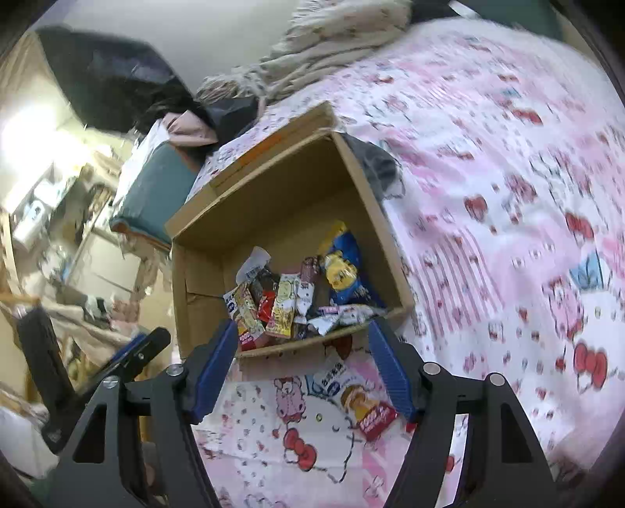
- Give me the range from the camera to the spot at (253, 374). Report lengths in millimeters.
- 311 mm.
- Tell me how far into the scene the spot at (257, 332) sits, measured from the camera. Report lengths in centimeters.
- 31.2 cm.
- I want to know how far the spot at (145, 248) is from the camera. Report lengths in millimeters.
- 881 mm.
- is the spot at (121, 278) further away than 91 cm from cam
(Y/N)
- Y.
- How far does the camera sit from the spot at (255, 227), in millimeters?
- 353 mm.
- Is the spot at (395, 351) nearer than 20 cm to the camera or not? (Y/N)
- Y.
